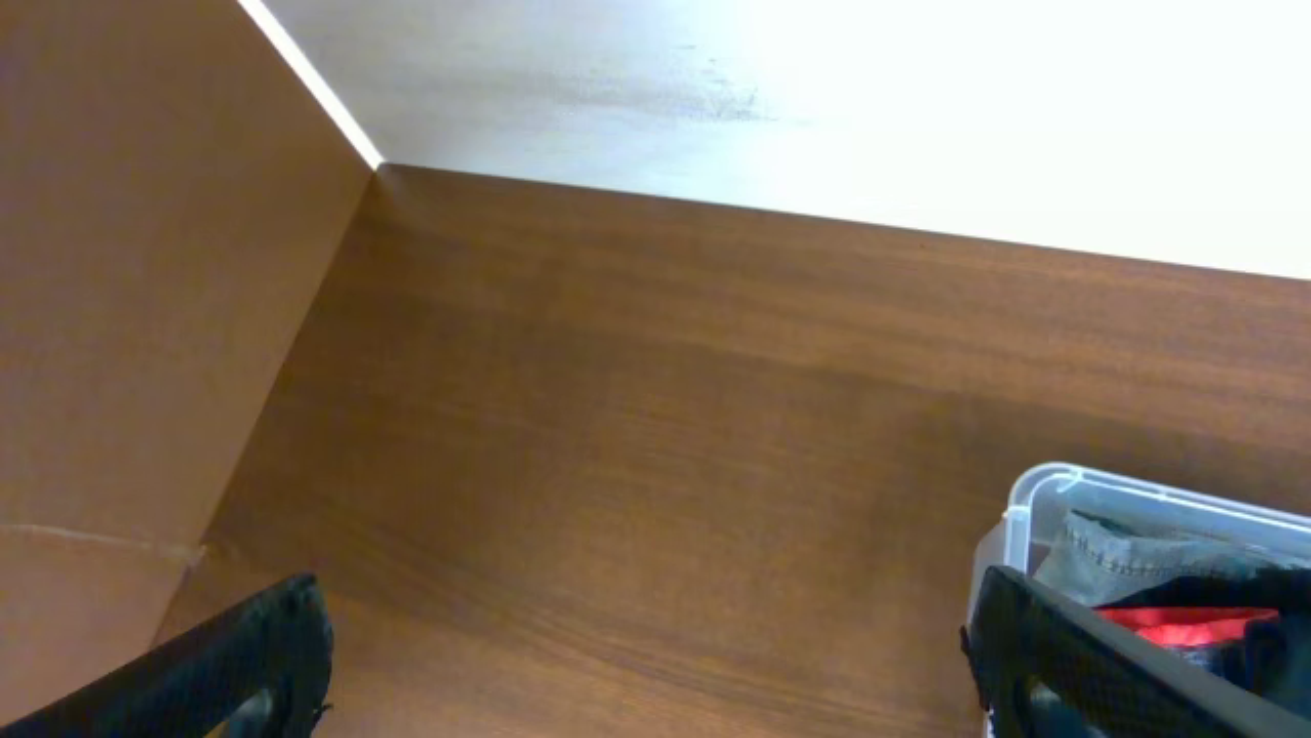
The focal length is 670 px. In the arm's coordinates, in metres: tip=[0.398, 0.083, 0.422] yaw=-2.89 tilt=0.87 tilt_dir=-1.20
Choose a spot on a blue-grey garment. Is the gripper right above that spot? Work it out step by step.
Blue-grey garment: at (1109, 562)
Where the gripper would land: (738, 649)
Offset right in the picture: about 0.221 m
Offset up in the picture: about 0.047 m
Picture right, in the arm's axes = (cos(yaw), sin(yaw)) = (cos(-2.89), sin(-2.89)) = (-0.969, -0.249)
Picture up, in the arm's axes = (-sin(yaw), cos(yaw)) = (0.249, -0.969)
Move = offset right * picture right + offset up * picture up = 0.221 * (-0.969, -0.249) + 0.047 * (0.249, -0.969) = (-0.202, -0.101) m
Target = tip + move = (0.398, 0.083) + (-0.202, -0.101) = (0.196, -0.018) m
Distance to move = sqrt((-0.202)^2 + (-0.101)^2) = 0.226 m
Lined up (within 0.02 m)? 0.226 >= 0.02, so no
